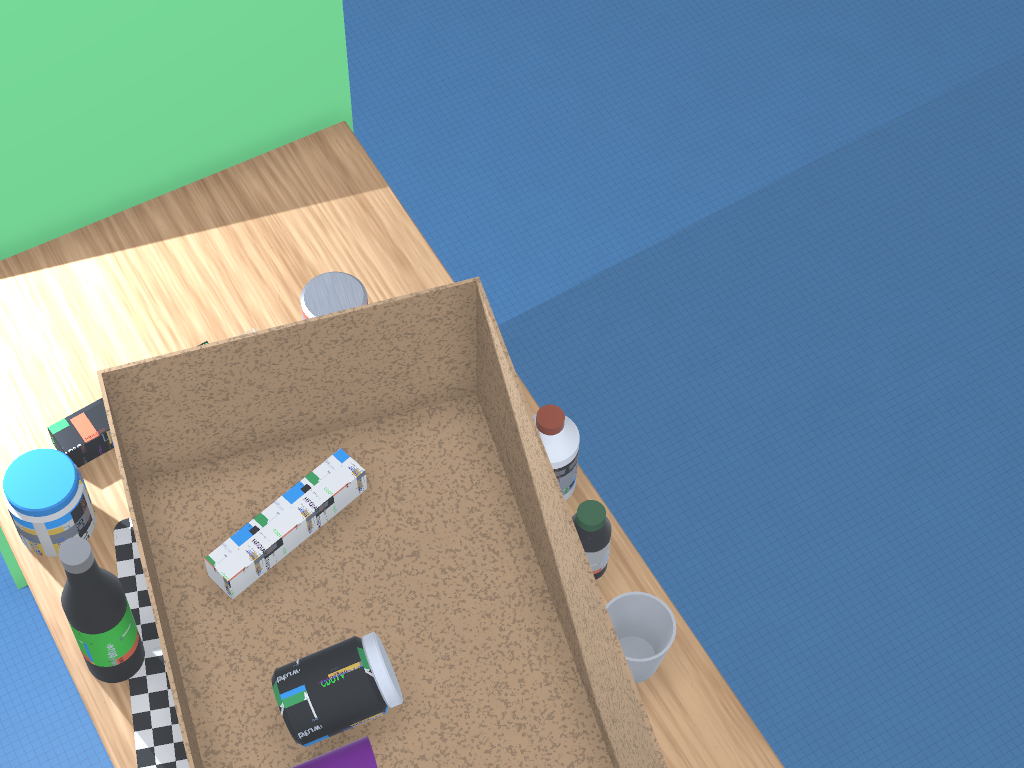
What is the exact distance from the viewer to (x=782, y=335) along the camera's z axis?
301.7cm

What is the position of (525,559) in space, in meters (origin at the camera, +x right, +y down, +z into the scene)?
(0.014, 0.188, 1.961)

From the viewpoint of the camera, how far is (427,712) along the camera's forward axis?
1.863 metres

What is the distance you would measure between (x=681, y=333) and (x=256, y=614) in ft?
4.159

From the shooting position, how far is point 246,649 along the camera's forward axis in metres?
1.898

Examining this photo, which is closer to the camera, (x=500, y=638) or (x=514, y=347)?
(x=500, y=638)

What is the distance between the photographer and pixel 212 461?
2019 mm

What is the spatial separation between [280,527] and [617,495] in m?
1.003

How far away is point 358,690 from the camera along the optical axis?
5.845ft

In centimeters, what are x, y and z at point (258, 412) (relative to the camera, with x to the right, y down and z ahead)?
(-27.3, 3.1, 196.8)

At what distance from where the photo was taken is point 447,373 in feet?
6.631

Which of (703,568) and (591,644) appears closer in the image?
(591,644)

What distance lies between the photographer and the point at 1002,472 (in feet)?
9.446

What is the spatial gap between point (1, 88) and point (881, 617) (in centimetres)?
150.1

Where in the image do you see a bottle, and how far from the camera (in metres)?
[594, 534], 1.879 metres

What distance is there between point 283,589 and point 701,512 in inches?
41.04

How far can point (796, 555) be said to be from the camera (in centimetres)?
279.2

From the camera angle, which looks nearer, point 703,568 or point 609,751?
point 609,751
